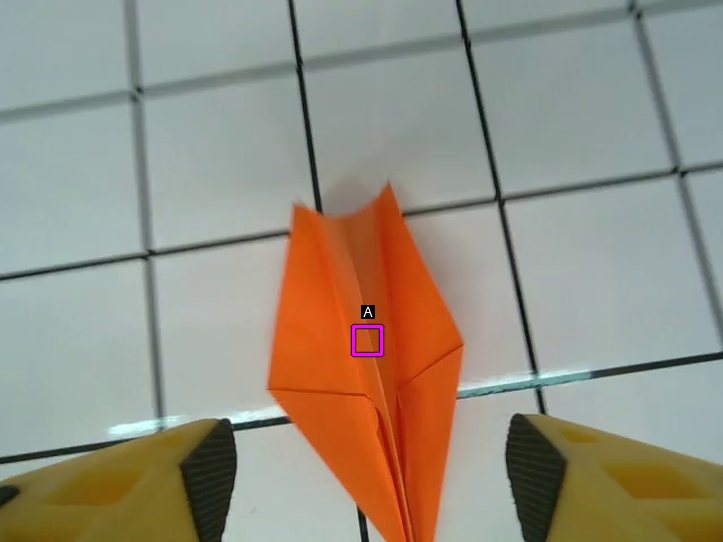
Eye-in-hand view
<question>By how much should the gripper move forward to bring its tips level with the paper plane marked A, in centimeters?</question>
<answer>12.2 cm</answer>
